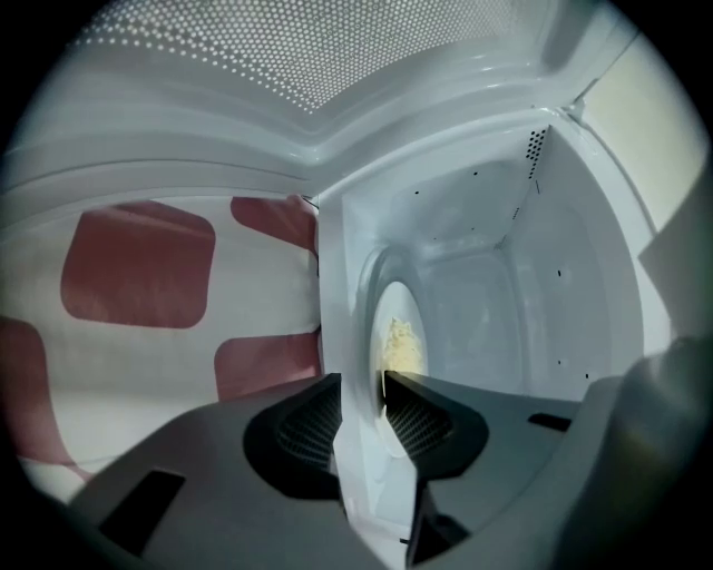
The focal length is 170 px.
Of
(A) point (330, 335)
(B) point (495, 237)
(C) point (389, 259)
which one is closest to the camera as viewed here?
(A) point (330, 335)

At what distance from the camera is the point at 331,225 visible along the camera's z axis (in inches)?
5.14

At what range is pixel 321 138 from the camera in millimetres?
81

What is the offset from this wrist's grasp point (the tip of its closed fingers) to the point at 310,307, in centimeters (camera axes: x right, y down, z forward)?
(-4.9, -3.8, 2.9)

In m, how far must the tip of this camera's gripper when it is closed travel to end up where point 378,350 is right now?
0.014

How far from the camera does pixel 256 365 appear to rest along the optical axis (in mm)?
92

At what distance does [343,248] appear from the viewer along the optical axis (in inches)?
4.77

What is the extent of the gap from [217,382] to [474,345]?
36.3 centimetres

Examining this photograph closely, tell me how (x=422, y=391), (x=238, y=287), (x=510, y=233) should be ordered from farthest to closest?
(x=510, y=233) → (x=238, y=287) → (x=422, y=391)

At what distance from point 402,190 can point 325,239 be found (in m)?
0.089

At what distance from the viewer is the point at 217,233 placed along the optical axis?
8.7 cm

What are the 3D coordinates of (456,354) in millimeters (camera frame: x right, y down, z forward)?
(189, 126, 290)

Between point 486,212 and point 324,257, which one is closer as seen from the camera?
point 324,257

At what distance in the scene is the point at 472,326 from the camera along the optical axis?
27.9cm

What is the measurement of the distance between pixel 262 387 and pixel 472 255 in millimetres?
355

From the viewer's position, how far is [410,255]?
0.882 ft

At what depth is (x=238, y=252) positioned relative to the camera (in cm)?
9.7

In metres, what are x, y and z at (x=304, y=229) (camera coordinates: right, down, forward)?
(-0.052, -0.057, 0.152)

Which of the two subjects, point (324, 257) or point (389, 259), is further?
point (389, 259)

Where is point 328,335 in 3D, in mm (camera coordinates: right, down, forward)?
(-22, 33, 117)

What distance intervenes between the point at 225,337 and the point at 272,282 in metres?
0.050

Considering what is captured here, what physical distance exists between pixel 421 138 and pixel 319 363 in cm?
18.5

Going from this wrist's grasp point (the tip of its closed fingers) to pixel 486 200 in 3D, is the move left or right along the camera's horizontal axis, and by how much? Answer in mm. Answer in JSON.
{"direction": "right", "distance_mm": 145}

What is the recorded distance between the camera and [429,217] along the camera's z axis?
0.669 feet

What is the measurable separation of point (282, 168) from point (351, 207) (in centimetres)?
6.5

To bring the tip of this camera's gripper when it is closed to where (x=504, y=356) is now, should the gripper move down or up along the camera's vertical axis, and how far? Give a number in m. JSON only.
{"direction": "down", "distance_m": 0.069}

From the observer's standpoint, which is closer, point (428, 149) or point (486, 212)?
point (428, 149)
